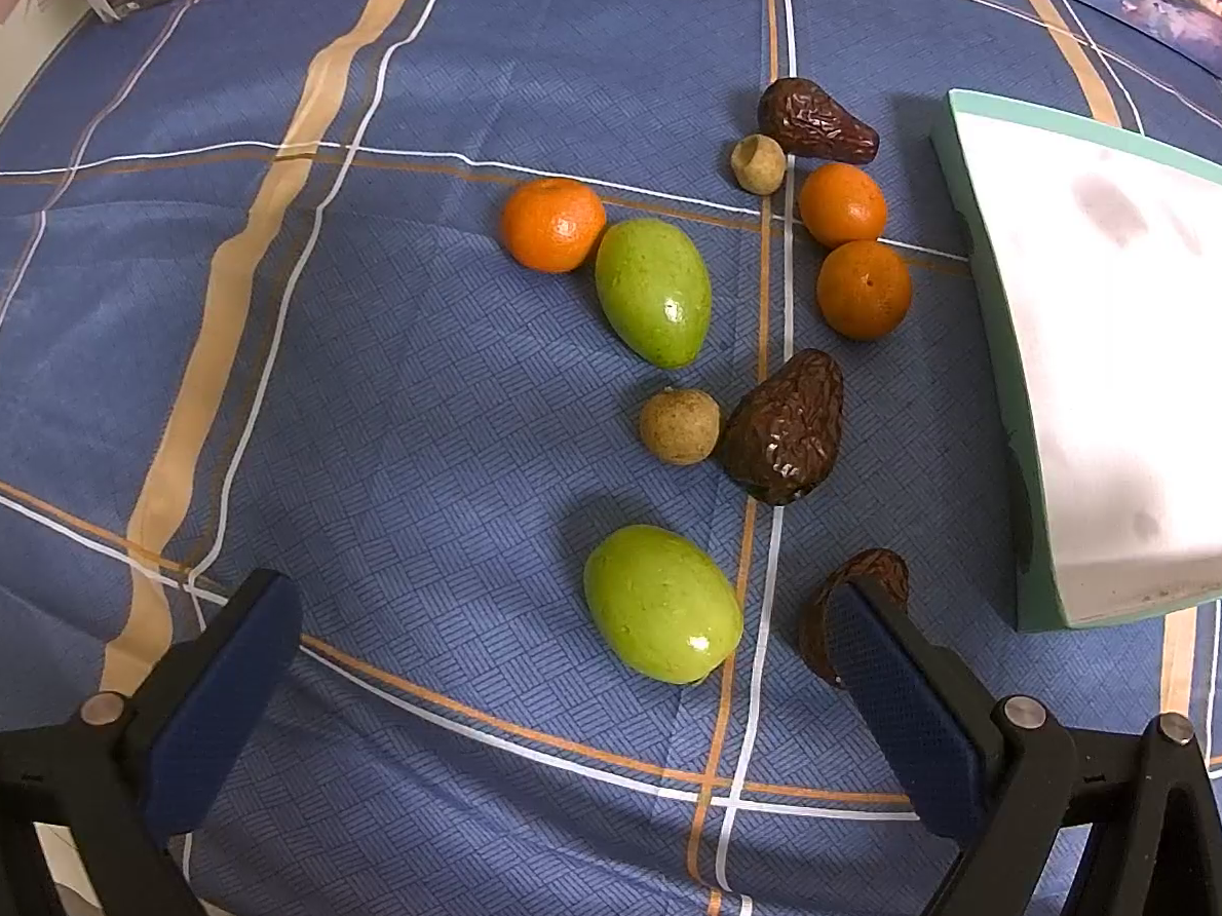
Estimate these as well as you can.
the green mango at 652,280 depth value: 19.4 cm.
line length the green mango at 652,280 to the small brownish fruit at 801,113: 10.4 cm.
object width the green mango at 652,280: 3.6 cm.
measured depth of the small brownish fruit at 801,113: 21.9 cm.
